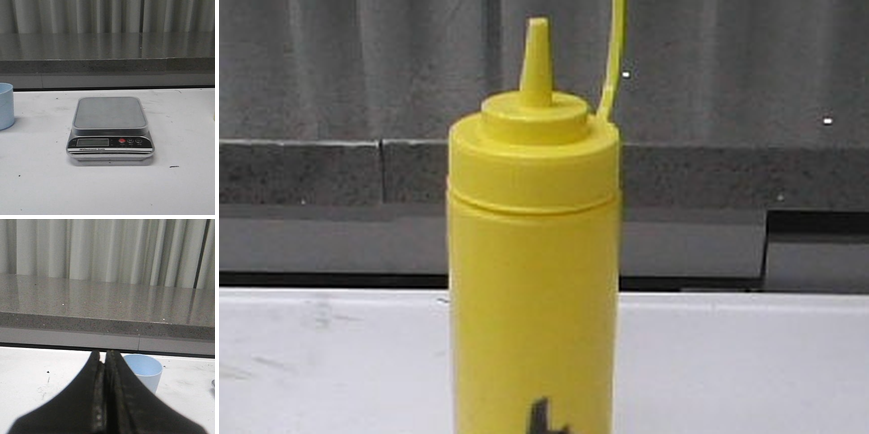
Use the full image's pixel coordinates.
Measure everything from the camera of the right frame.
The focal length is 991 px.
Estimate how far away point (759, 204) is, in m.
0.564
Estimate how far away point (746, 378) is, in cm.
50.8
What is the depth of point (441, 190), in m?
0.578
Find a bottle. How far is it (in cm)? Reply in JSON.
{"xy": [534, 271], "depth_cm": 33.3}
